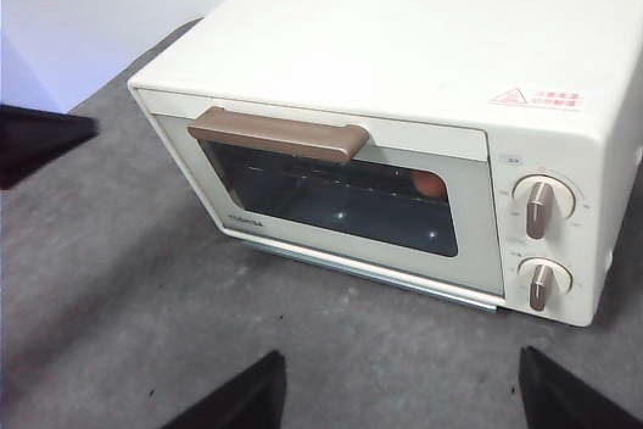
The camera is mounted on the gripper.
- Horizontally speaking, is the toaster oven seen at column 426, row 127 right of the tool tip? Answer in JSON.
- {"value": true}
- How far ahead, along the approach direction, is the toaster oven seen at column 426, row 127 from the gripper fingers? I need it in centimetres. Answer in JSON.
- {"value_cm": 22.4}
